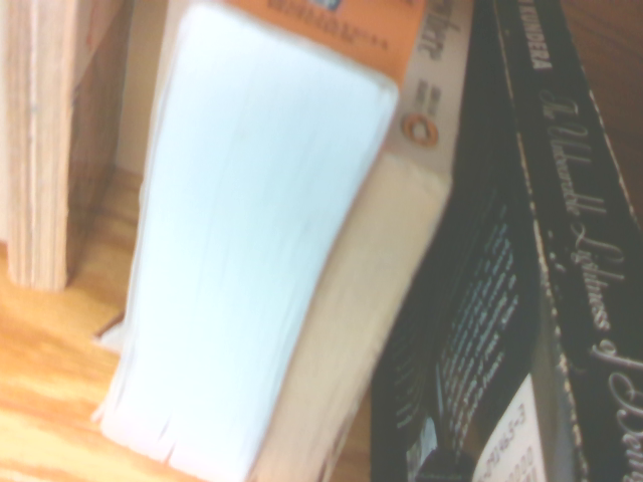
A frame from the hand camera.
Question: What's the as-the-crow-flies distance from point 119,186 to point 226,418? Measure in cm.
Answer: 12.4 cm

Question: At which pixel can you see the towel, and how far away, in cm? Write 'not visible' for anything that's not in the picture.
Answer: not visible

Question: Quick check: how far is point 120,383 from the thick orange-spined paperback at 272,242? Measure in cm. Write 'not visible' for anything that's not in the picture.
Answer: 6.9 cm

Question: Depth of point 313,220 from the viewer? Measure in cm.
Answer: 10.6 cm

